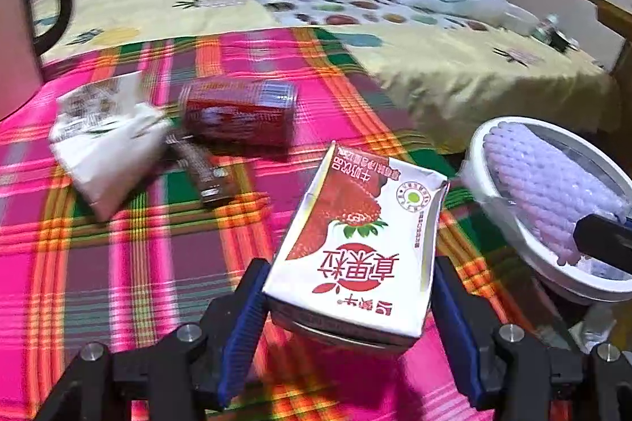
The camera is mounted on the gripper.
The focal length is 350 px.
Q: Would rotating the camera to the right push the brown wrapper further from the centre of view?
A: yes
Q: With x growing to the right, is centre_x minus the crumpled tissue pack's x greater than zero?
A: yes
